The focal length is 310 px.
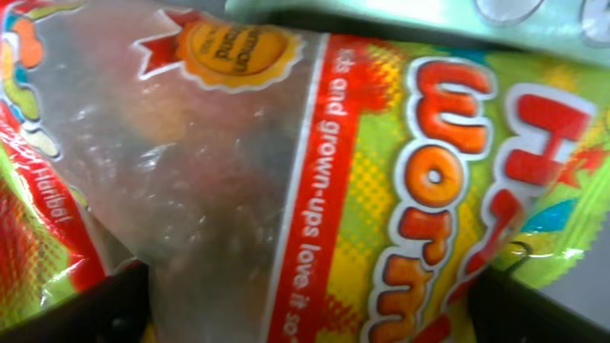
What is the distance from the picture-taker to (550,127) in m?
0.069

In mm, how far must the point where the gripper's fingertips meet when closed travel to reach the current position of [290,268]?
31

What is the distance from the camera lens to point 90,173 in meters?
0.076

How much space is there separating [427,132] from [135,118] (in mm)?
67

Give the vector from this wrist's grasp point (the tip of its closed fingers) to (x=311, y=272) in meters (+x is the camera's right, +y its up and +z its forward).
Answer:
(0.002, 0.012, -0.028)

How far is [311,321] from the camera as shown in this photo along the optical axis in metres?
0.069

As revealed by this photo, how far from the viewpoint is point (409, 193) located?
0.215 feet

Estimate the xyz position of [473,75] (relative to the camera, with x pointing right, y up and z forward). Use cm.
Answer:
(3.9, 2.3, 7.1)

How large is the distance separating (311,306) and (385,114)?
1.77 inches

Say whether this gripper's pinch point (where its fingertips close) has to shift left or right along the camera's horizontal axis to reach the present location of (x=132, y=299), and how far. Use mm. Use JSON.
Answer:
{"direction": "left", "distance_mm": 47}

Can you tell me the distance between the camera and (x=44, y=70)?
7.8 cm

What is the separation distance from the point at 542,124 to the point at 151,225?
93mm

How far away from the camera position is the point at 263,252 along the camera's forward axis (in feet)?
0.222

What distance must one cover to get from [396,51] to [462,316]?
71 millimetres

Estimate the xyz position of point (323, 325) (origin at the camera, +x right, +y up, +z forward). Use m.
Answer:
(0.004, -0.034, 0.069)

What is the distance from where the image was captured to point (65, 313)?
0.210ft

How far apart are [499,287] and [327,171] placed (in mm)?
53

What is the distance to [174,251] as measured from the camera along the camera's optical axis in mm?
73

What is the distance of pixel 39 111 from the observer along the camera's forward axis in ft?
0.255

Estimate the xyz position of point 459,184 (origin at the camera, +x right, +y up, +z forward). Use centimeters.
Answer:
(3.3, -0.2, 6.6)
